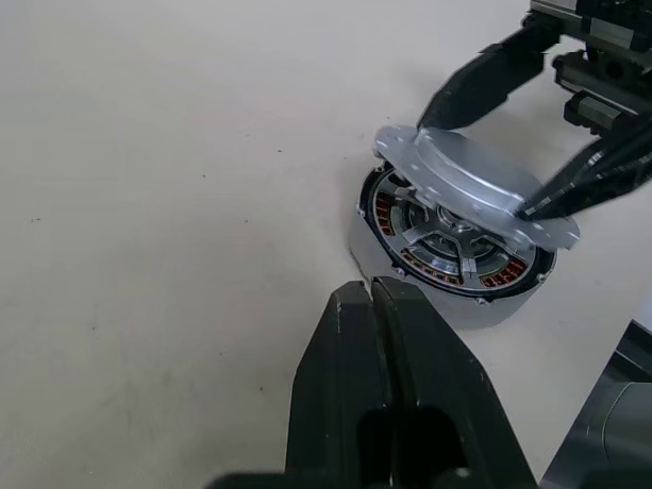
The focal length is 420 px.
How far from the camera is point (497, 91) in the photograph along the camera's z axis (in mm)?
191

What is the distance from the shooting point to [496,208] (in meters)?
0.155

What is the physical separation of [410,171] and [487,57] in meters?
0.066

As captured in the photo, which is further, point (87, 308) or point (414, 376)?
point (87, 308)

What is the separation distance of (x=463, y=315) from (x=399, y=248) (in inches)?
1.46

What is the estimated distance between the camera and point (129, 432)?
12.6 centimetres

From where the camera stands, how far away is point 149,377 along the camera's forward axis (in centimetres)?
13.6

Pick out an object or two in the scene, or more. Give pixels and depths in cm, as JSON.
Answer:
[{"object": "motor housing", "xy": [449, 266], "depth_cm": 16.1}, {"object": "lid", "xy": [473, 184], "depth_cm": 15.8}]

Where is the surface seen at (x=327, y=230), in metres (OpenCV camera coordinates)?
(0.001, -0.006, 0.187)

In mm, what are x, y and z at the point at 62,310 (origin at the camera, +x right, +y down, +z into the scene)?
(-90, 23, 143)

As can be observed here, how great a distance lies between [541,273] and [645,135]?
5.7 cm

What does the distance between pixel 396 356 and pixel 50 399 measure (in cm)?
11.5

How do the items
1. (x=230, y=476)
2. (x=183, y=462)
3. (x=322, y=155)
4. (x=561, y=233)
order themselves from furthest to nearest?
1. (x=322, y=155)
2. (x=561, y=233)
3. (x=183, y=462)
4. (x=230, y=476)

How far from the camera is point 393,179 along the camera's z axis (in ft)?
0.586

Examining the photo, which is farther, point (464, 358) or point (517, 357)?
point (517, 357)

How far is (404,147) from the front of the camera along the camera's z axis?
170mm

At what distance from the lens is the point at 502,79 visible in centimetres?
18.8

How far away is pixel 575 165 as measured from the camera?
142mm
